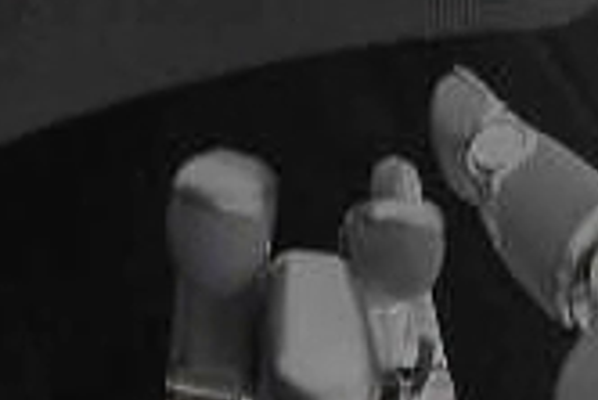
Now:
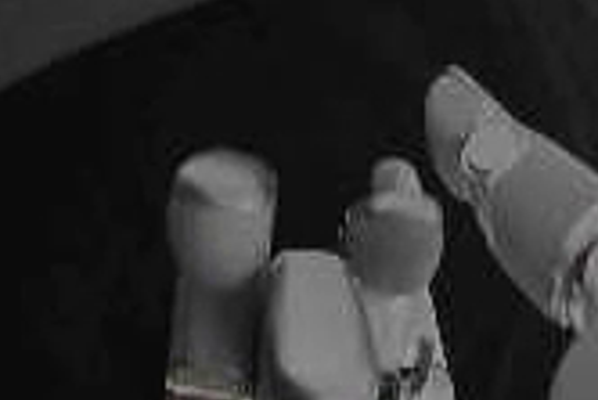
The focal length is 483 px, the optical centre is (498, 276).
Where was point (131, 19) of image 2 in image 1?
[96, 105]
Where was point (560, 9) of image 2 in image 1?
[530, 95]
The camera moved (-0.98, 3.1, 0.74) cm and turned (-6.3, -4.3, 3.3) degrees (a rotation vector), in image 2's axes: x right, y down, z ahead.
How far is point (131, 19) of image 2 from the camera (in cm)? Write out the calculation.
In image 1: (96, 105)
Lens distortion: too large to triangulate
Estimated depth ≈ 23.3 cm
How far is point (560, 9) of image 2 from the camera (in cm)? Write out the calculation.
In image 1: (530, 95)
Lens distortion: too large to triangulate
Estimated depth ≈ 108.2 cm
